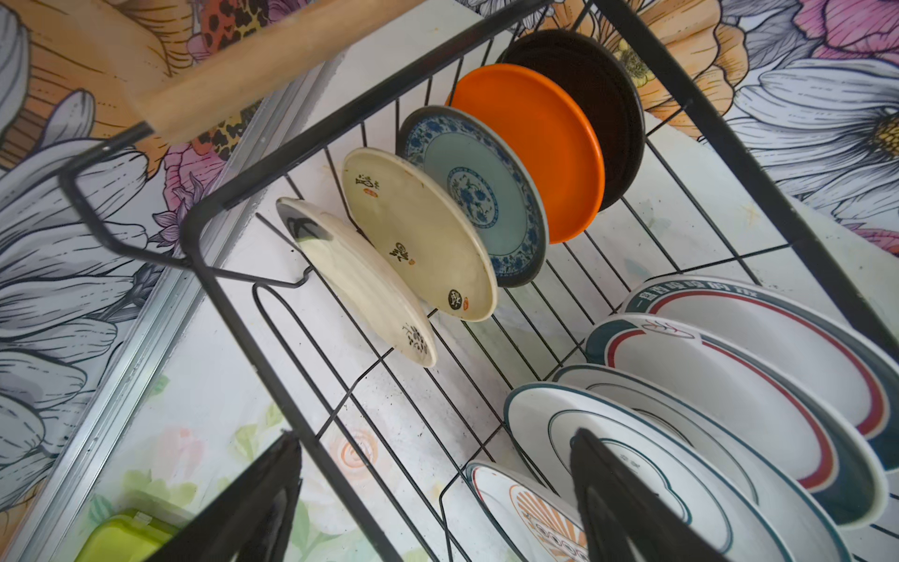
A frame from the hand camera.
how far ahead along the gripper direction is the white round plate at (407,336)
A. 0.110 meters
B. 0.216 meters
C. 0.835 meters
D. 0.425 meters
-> A.
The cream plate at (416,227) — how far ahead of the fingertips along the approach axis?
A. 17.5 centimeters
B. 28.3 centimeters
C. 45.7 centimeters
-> A.
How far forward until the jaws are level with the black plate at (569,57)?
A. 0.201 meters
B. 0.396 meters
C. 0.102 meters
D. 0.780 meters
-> A.
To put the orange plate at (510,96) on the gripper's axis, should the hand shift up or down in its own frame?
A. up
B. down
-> A.
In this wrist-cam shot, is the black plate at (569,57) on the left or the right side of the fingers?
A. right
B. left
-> A.
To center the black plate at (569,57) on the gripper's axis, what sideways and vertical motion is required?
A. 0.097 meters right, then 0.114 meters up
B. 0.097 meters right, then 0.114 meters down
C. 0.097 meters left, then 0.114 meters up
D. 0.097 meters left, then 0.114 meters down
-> A.
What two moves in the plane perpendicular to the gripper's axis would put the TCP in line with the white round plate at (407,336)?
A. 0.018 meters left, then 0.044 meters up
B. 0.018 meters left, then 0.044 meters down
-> B.
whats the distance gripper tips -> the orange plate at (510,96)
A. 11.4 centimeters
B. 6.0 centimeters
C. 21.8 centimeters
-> C.
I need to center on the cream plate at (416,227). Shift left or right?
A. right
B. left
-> B.
